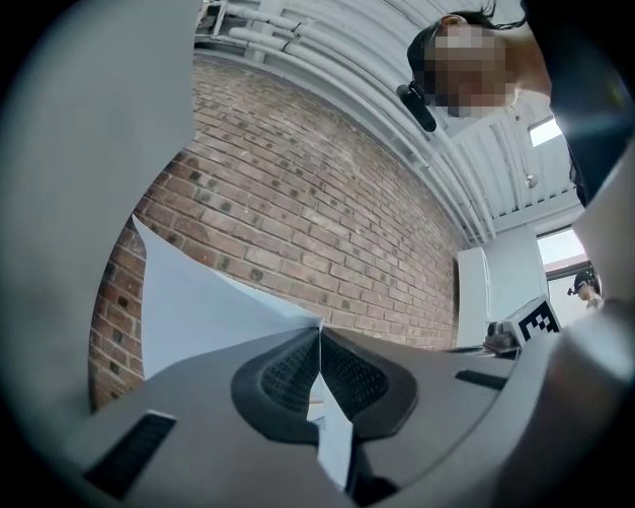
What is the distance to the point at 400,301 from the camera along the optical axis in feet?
2.629

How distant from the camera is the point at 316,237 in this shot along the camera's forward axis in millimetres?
625

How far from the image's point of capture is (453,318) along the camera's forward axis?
1.177 meters

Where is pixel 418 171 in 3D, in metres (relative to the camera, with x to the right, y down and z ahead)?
(1.126, -0.916, 1.400)

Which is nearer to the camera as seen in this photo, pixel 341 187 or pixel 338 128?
pixel 341 187

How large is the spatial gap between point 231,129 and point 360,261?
2.886 feet

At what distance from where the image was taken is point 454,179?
1217mm

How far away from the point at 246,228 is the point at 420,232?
124.1 centimetres

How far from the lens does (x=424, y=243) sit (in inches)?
43.04

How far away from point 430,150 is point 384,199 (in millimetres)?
869

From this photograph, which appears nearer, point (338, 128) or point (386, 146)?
point (338, 128)

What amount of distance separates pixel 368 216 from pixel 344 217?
174 millimetres

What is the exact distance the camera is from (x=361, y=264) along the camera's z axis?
710mm

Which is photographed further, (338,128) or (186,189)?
(338,128)

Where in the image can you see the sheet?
(197, 315)

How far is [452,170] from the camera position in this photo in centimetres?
119.4

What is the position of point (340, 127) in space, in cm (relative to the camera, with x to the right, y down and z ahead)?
(17.0, -93.5, 93.2)

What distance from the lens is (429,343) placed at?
899mm
